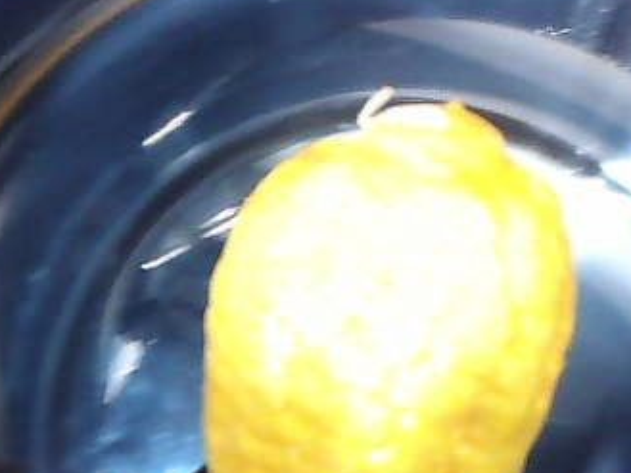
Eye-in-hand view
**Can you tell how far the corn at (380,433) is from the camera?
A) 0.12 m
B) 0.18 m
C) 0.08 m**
C

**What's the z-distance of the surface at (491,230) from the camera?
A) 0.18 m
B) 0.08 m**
B

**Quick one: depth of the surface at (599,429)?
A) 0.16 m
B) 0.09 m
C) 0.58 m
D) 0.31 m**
A

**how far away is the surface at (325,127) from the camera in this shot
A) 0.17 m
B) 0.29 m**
A

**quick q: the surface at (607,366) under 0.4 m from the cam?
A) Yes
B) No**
A

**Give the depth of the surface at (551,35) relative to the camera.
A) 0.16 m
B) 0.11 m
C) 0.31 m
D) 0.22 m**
A

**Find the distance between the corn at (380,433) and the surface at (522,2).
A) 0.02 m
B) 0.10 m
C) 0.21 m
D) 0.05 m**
B

